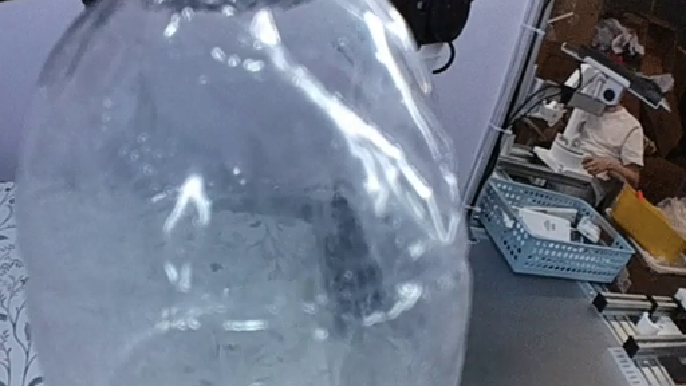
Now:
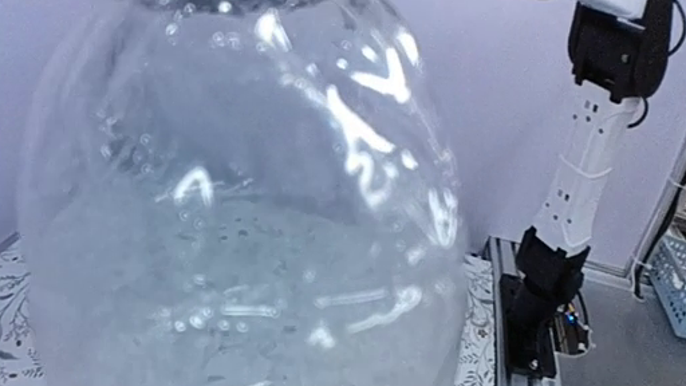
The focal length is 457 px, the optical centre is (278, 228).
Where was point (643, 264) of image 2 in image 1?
[472, 208]
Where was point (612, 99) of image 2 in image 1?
[419, 45]
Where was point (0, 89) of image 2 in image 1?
out of view
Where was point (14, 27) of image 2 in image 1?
out of view
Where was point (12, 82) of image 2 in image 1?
out of view
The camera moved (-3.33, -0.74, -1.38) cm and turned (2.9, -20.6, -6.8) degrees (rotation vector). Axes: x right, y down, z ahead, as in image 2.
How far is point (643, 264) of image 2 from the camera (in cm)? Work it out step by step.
In image 1: (472, 208)
Lens distortion: too large to triangulate
Depth ≈ 63.6 cm
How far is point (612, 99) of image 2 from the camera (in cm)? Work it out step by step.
In image 1: (419, 45)
Lens distortion: too large to triangulate
Depth ≈ 33.7 cm
